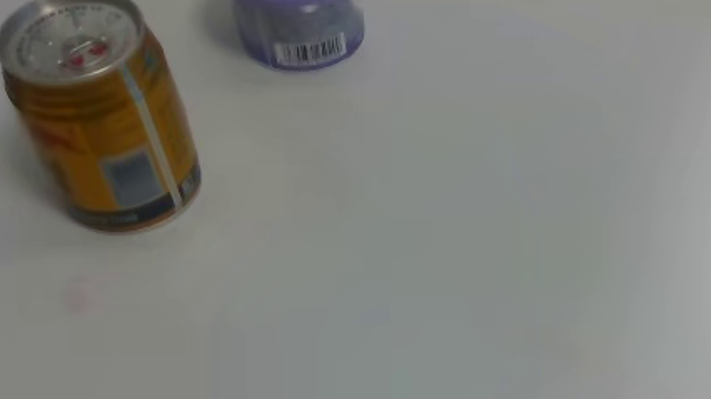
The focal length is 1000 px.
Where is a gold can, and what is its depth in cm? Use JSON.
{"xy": [100, 112], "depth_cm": 41.5}
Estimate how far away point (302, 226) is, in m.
0.48
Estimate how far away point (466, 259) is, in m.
0.47
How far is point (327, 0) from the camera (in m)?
0.50
